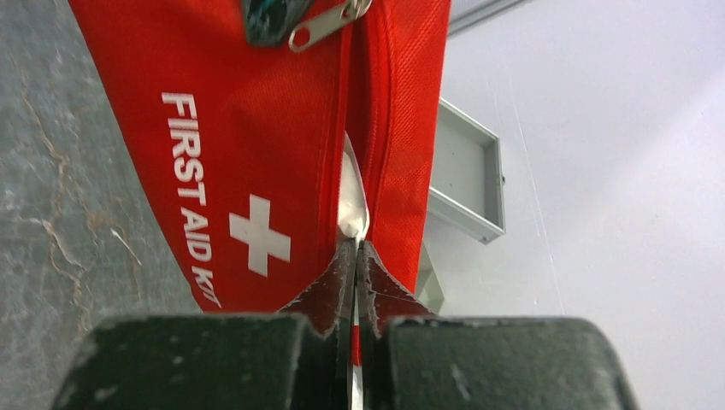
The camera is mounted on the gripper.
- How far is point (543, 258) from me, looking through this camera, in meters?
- 0.643 meters.
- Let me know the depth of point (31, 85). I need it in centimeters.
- That's 25.0 centimeters.
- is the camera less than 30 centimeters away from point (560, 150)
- No
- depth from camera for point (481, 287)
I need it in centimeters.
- Looks like 68.6 centimeters.
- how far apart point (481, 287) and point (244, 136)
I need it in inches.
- Around 24.8 inches.
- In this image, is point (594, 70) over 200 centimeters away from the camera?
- No
